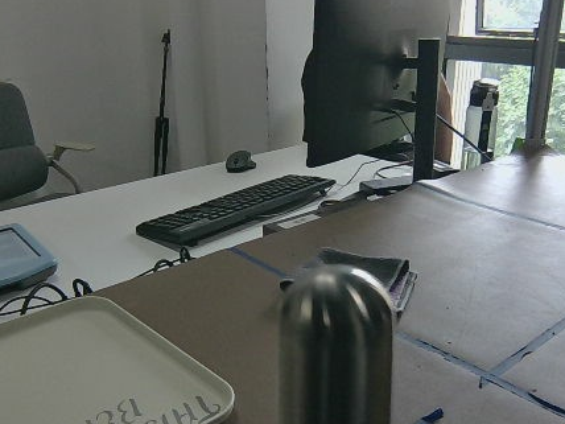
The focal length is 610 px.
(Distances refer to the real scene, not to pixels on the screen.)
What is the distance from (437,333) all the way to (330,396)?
1.768 ft

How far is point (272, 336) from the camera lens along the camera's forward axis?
611 mm

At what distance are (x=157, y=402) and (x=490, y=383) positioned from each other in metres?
0.289

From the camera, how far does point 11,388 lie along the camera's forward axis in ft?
1.738

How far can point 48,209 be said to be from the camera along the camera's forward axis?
131.2 centimetres

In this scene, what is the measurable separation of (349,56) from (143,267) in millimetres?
509

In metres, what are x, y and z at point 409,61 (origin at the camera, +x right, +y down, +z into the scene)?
(0.259, -0.306, 1.270)

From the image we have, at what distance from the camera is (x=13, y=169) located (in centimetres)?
234.8

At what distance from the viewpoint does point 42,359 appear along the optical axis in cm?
57.3

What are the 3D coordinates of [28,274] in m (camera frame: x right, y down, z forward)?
(-0.396, 0.097, 0.954)

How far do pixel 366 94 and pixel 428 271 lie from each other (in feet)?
1.665

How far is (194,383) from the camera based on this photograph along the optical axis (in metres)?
0.536

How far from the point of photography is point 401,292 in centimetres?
68.3

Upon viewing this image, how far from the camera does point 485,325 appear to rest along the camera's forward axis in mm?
626

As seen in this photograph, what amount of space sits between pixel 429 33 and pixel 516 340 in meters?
0.877

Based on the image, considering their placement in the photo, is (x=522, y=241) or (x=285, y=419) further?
(x=522, y=241)

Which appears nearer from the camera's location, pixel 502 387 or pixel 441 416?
pixel 441 416

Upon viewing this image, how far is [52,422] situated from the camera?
486 millimetres

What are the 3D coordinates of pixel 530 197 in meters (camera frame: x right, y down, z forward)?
(0.412, -0.024, 1.025)

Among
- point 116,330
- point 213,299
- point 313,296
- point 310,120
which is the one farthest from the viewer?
point 310,120

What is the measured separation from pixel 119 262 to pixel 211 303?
0.412 meters

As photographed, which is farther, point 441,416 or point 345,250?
point 345,250

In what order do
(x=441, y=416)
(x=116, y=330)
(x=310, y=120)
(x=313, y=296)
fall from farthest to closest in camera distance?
(x=310, y=120), (x=116, y=330), (x=441, y=416), (x=313, y=296)
